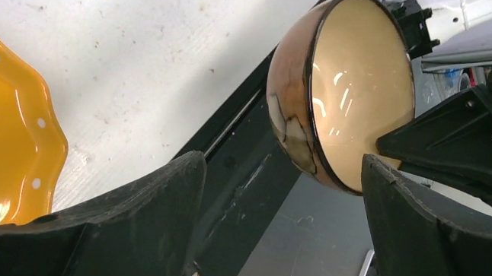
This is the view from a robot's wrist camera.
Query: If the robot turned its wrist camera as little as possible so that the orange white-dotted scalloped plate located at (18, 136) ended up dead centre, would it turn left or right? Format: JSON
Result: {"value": "left"}
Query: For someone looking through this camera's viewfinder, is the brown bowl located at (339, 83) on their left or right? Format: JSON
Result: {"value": "right"}
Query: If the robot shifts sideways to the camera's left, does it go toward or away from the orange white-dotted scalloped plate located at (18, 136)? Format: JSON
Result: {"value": "toward"}
